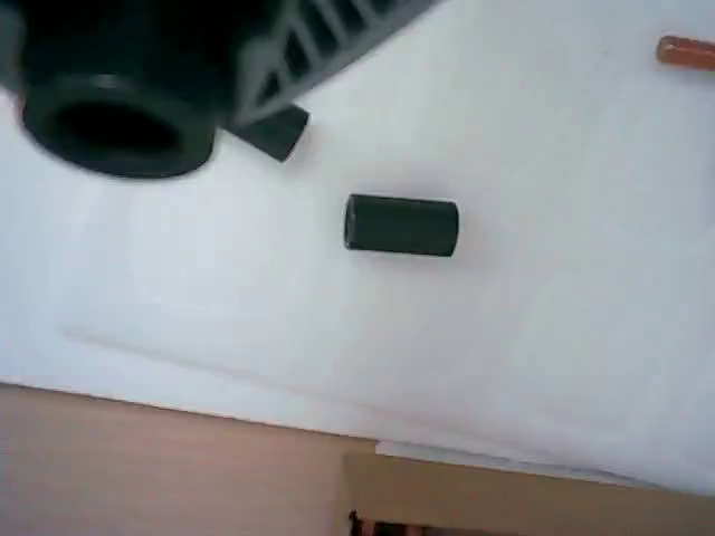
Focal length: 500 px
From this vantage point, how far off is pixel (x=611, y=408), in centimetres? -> 4.9 centimetres, roughly.
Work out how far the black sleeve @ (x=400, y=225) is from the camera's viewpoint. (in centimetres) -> 4.4 centimetres, roughly.
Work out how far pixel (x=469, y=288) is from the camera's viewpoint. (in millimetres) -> That's 49 millimetres.
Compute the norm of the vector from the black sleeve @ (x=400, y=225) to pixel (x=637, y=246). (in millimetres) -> Roughly 24 millimetres in a straight line.
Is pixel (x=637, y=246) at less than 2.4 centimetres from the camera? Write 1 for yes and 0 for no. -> 0
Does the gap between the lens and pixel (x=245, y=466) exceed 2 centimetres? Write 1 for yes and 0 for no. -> 1
